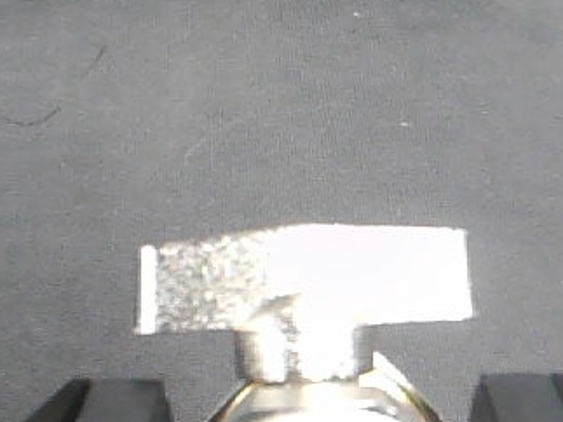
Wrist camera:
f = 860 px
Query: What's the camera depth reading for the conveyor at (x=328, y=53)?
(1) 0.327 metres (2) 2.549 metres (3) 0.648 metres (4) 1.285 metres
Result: 3
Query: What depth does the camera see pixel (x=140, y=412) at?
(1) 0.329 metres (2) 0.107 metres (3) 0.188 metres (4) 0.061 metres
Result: 2
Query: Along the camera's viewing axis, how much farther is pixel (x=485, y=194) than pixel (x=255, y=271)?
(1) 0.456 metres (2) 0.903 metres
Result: 1
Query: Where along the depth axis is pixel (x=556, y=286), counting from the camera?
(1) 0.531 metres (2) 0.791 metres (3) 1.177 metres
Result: 1
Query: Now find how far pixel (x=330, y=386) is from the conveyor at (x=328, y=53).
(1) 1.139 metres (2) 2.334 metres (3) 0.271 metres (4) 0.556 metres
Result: 4
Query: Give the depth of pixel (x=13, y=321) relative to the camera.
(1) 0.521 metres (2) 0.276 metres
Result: 1
